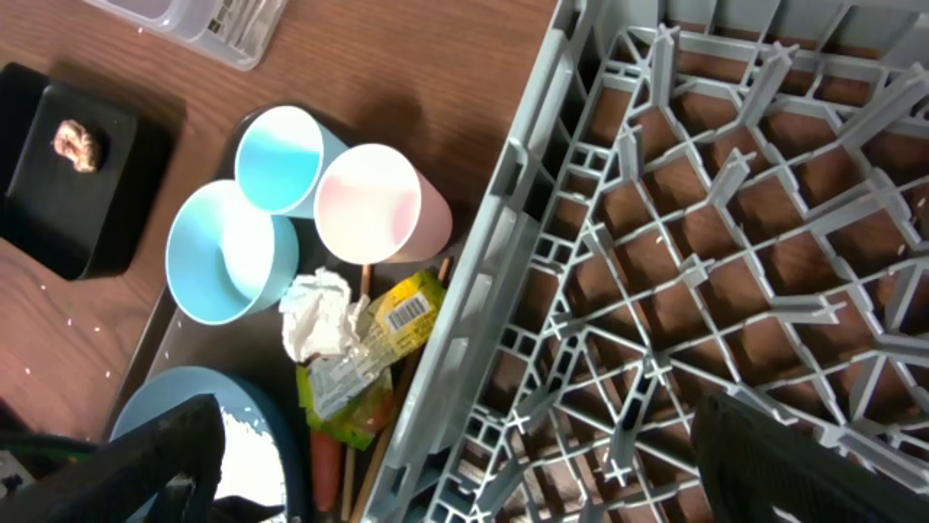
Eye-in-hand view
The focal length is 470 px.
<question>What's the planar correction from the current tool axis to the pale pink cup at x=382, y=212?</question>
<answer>left: 57 mm; down: 39 mm</answer>
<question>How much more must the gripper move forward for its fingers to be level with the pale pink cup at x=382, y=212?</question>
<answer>around 249 mm</answer>
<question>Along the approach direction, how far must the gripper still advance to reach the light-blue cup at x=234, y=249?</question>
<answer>around 328 mm</answer>
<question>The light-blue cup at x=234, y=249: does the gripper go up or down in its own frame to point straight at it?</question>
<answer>down</answer>
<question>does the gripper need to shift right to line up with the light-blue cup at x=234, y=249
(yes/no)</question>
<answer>no</answer>
